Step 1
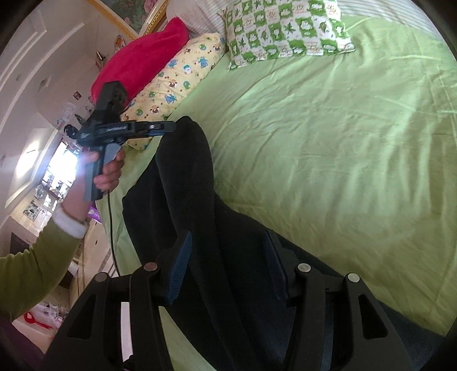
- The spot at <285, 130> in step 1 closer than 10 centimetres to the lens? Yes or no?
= No
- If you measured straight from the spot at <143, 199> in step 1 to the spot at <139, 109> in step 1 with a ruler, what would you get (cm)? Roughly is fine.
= 33
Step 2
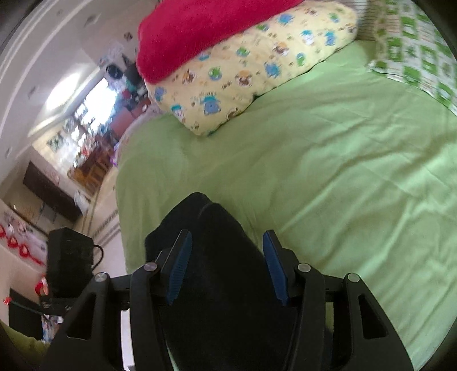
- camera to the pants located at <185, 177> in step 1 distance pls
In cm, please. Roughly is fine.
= 21
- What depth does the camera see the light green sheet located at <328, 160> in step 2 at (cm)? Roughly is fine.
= 17
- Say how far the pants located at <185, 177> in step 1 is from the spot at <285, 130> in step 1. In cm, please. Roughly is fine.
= 14
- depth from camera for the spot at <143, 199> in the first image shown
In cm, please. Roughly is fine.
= 29
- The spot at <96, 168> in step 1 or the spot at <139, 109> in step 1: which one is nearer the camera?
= spot at <96, 168> in step 1
